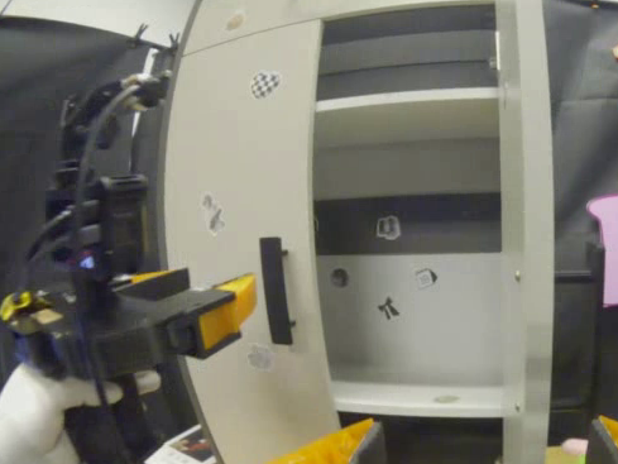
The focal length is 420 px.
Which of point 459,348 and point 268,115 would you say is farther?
point 459,348

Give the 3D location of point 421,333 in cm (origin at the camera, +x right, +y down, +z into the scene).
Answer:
(20.0, 20.6, 71.3)

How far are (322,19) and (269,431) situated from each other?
0.602 metres

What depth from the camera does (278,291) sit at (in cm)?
44.9

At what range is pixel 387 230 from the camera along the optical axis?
2.398 feet

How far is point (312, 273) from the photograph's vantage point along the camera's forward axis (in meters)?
0.465

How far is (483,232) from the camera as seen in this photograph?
65.9 centimetres

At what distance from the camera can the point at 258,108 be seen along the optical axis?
0.487m

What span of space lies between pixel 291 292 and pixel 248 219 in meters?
0.109

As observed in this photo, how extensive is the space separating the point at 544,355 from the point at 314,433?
0.409 m

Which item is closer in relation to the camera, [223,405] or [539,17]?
[539,17]

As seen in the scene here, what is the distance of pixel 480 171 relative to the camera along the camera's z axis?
653 mm

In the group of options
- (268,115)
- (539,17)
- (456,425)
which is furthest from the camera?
(456,425)

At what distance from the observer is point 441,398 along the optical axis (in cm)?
46.0

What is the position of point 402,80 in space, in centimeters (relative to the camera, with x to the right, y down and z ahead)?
(13.7, -30.0, 67.1)

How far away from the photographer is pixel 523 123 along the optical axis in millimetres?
164

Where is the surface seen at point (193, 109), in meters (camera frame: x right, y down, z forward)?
(-0.168, -0.186, 0.529)

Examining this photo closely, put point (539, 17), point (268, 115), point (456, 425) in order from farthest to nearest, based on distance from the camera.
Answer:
point (456, 425), point (268, 115), point (539, 17)

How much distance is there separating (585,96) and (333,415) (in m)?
0.880

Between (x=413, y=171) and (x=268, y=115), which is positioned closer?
(x=268, y=115)

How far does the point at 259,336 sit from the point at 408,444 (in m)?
0.394

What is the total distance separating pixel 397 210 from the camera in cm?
72.2

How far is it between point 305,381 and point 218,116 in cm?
38.3
